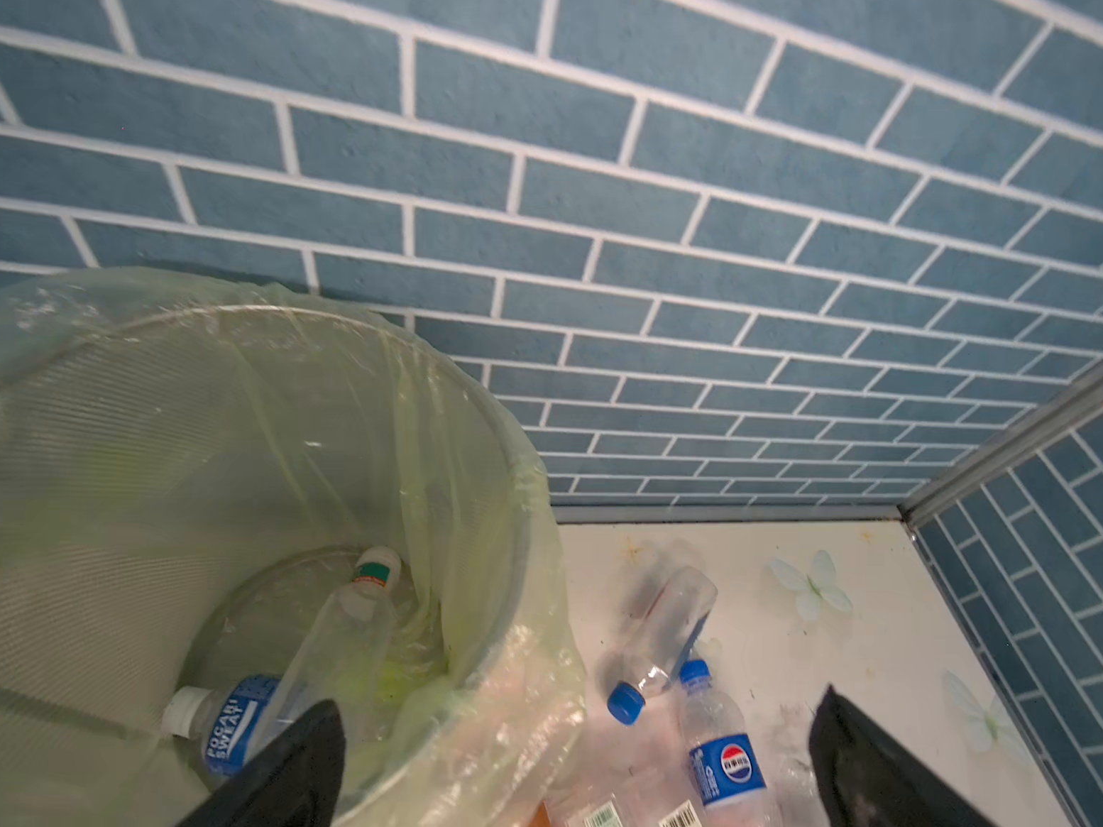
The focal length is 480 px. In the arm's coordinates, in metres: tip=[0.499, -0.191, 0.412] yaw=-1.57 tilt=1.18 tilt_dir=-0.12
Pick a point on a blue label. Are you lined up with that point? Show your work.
Blue label: pixel (728, 773)
Going straight down, the gripper lands at: (486, 791)
Error right in the picture ≈ 0.240 m
Error up in the picture ≈ 0.037 m
Picture right, in the arm's axes = (cos(yaw), sin(yaw)) = (cos(-1.57), sin(-1.57)) = (0.001, -1.000)
Picture up, in the arm's axes = (-sin(yaw), cos(yaw)) = (1.000, 0.001)
Move = error right · picture right + error up · picture up = 0.240 · (0.001, -1.000) + 0.037 · (1.000, 0.001) = (0.037, -0.240) m
Target = tip + move = (0.499, -0.191) + (0.037, -0.240) = (0.536, -0.431) m
Distance to move = √(0.037² + (-0.240)²) = 0.243 m
Lined up (within 0.02 m)? 0.243 ≥ 0.02, so no
